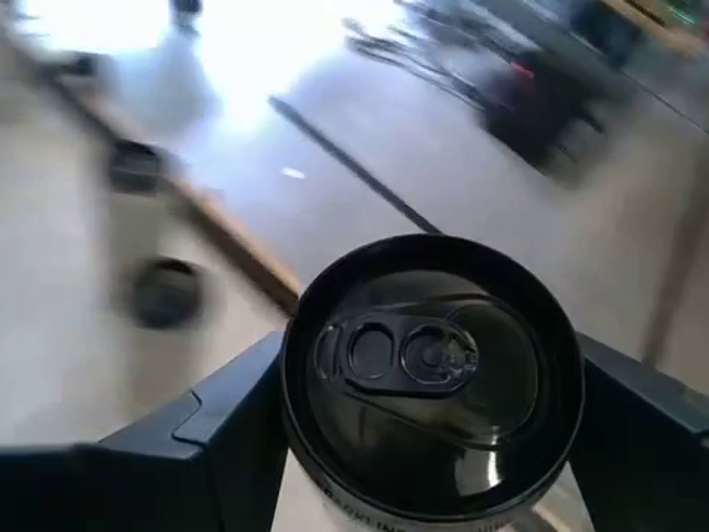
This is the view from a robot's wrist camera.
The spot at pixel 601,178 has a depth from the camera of 2.96 m.
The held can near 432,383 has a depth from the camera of 0.09 m.
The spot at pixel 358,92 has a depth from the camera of 2.61 m.
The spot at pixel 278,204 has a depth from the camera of 1.89 m.
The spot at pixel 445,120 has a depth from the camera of 2.75 m.
